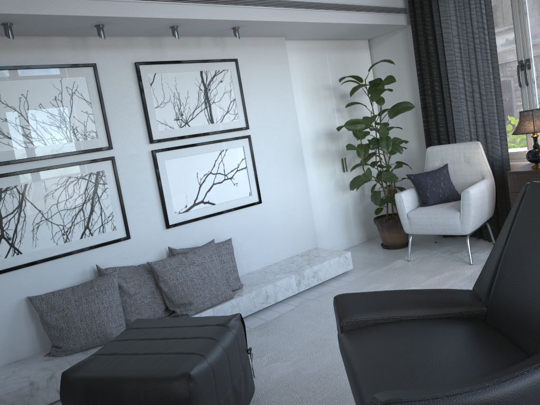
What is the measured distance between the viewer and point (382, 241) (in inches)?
161

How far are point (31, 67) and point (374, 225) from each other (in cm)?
320

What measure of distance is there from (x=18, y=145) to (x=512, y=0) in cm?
348

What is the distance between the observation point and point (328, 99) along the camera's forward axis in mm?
4177

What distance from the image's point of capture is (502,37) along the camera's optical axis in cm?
359

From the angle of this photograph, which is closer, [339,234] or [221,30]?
[221,30]

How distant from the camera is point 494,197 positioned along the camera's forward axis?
3582 millimetres

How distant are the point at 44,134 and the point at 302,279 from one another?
1.89 meters

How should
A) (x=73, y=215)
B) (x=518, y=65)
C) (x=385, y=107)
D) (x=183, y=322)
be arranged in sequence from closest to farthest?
(x=183, y=322) < (x=73, y=215) < (x=518, y=65) < (x=385, y=107)

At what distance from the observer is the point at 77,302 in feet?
8.33

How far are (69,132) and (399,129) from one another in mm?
2966

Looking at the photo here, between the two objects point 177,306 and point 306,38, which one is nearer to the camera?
point 177,306

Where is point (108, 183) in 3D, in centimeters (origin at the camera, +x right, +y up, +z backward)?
(-98, 0, -284)

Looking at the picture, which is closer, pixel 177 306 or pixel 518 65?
pixel 177 306

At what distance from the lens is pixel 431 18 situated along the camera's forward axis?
12.7ft

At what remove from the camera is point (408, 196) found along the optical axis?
361 centimetres

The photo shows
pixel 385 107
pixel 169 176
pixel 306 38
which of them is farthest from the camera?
pixel 385 107

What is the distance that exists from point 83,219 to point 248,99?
1473 mm

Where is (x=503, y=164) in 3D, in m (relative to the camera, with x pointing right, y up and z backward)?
(1.80, 0.15, -3.60)

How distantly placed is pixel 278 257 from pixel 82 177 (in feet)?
5.23

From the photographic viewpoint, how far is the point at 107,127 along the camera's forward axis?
2837 mm

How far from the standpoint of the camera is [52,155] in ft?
8.68

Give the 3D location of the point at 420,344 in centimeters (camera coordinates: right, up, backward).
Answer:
(49, -52, -152)
